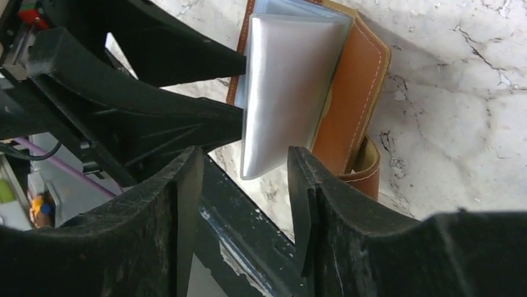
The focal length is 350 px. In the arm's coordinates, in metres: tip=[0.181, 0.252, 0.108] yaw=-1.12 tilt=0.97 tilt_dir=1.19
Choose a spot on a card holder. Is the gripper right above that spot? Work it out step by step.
Card holder: at (343, 148)
Where the gripper would land: (331, 122)
Error right in the picture: about 0.013 m
Error up in the picture: about -0.010 m
Picture right, in the arm's axes = (cos(yaw), sin(yaw)) = (cos(-1.12), sin(-1.12)) = (0.436, -0.900)
Picture up, in the arm's axes = (-sin(yaw), cos(yaw)) = (0.900, 0.436)
Move = error right * picture right + error up * picture up = 0.013 * (0.436, -0.900) + (-0.010) * (0.900, 0.436) = (-0.003, -0.016) m
Target = tip + move = (0.181, 0.252) + (-0.003, -0.016) = (0.178, 0.236) m
Distance to move = sqrt((-0.003)^2 + (-0.016)^2) = 0.016 m
Lined up (within 0.02 m)? 0.016 < 0.02, so yes
